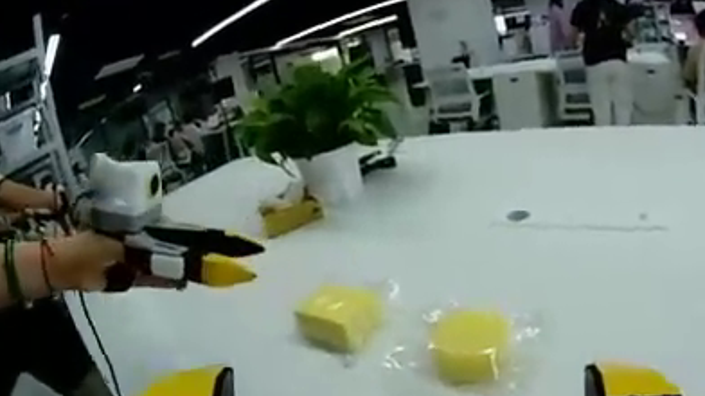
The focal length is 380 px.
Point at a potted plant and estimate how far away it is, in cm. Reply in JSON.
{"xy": [324, 112], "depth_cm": 78.3}
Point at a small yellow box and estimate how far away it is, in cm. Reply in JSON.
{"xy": [340, 317], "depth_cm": 41.6}
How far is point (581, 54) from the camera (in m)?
2.665
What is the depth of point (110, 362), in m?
0.442
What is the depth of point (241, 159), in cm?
195.9
